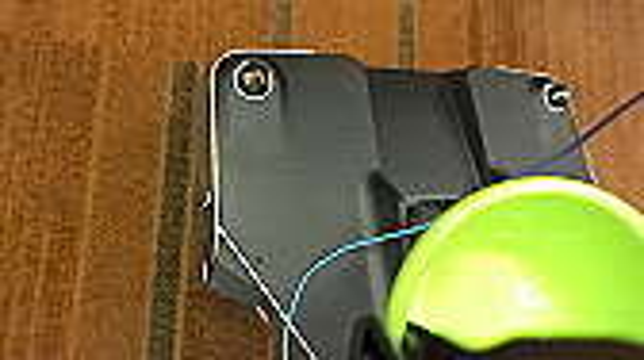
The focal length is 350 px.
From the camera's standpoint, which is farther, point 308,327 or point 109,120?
point 109,120

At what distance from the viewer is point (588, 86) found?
110.4 cm

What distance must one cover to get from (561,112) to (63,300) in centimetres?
95.1

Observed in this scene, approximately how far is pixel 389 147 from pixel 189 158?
16.02 inches

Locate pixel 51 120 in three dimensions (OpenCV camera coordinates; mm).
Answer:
(-499, -110, 642)

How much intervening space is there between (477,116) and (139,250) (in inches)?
25.53

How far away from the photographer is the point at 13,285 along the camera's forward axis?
593 millimetres

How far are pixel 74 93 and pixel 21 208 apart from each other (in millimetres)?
228

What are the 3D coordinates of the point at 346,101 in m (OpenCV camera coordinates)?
(0.036, -0.113, 0.496)

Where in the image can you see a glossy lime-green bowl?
[519, 270]

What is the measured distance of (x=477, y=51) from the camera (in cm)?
98.0

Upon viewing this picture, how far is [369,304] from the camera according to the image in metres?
0.41

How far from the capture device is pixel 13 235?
60.2 cm

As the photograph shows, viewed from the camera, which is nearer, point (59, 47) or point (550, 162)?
point (550, 162)

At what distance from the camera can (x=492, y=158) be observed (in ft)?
1.83

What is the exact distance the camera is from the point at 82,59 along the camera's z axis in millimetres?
668

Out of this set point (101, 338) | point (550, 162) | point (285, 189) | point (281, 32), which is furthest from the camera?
point (281, 32)

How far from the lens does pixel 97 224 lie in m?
0.64
